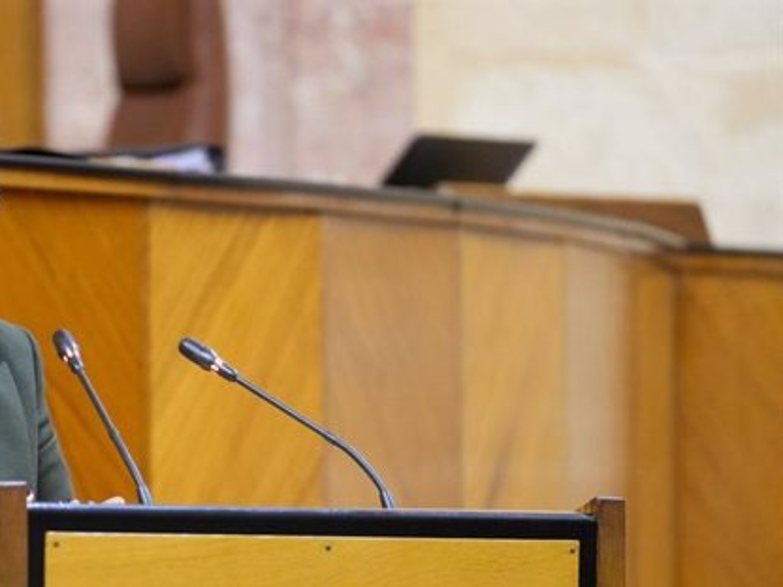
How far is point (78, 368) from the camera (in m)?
6.070
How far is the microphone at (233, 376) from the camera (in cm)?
594.1
